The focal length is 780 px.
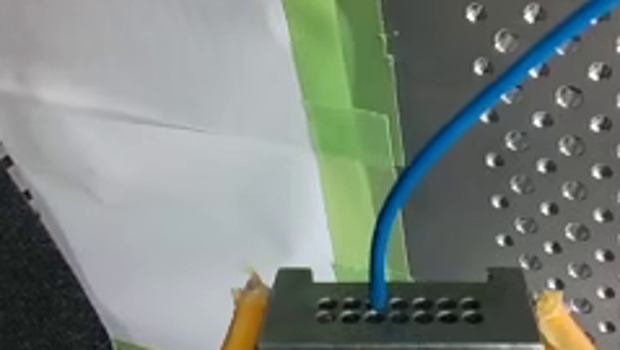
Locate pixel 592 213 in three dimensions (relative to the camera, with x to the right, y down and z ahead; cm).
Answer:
(10.6, 1.4, 28.4)

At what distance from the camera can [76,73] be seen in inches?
16.18

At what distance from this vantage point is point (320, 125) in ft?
1.073

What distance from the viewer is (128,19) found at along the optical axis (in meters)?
0.358

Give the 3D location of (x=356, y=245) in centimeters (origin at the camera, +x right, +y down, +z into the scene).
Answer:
(2.2, 3.3, 36.1)

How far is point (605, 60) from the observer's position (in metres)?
0.246

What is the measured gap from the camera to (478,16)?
26.2 cm

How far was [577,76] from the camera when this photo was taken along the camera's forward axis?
0.254 metres

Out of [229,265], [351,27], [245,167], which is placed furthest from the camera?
[229,265]

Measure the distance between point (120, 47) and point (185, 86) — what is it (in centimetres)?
3.7

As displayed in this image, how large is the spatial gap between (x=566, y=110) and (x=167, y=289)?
0.295m

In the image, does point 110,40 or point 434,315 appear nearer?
point 434,315

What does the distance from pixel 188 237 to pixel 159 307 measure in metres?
0.087

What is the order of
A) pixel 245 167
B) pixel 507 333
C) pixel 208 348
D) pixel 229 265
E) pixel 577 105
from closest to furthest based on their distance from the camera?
pixel 507 333 → pixel 577 105 → pixel 245 167 → pixel 229 265 → pixel 208 348

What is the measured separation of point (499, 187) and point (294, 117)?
0.092 meters

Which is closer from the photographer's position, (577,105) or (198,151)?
(577,105)

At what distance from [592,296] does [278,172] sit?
149 mm

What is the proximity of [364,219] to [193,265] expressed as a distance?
141 millimetres

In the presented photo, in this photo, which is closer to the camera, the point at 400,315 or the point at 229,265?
the point at 400,315

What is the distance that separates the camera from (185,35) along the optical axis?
0.342 m

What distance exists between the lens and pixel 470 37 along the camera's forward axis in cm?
26.6

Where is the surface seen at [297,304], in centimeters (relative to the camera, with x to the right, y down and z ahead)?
(-0.2, 2.0, 12.0)

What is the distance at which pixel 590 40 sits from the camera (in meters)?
0.244
